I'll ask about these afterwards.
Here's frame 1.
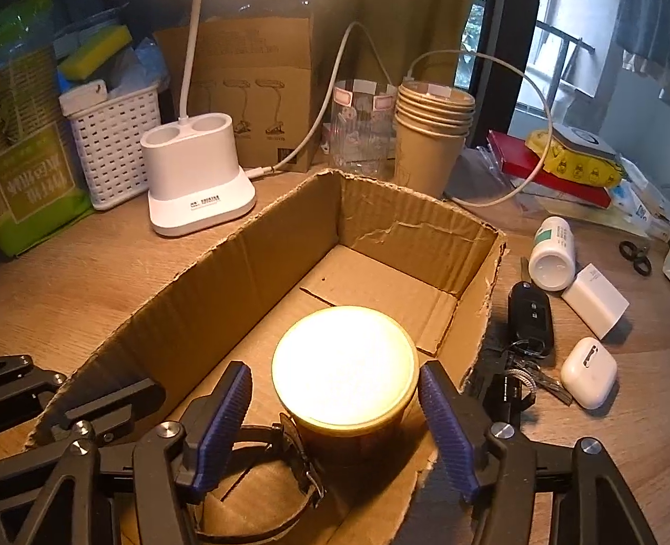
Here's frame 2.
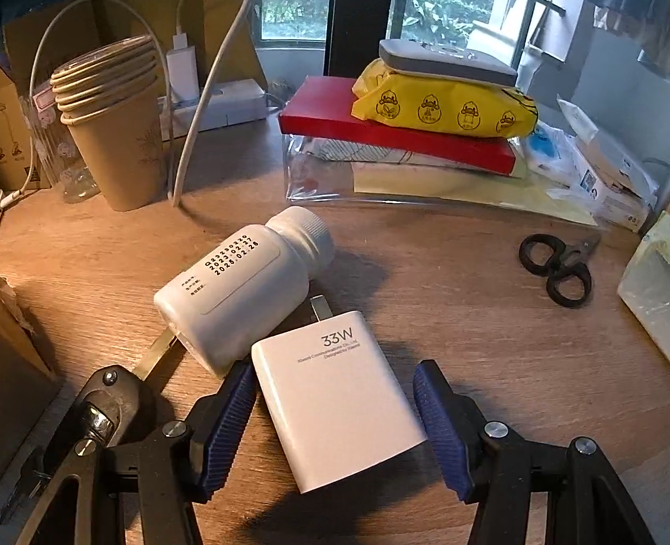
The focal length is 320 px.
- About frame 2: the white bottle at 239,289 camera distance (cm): 11
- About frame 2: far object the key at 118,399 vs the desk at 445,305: desk
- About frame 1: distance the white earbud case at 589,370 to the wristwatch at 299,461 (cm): 19
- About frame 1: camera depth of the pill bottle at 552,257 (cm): 22
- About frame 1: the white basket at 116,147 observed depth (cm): 25
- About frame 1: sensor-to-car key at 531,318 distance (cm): 20
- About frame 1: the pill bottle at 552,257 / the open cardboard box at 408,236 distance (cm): 13
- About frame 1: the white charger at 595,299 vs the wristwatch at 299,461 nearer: wristwatch
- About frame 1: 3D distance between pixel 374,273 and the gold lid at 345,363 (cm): 12
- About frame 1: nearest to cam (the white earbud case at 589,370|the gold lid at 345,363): gold lid
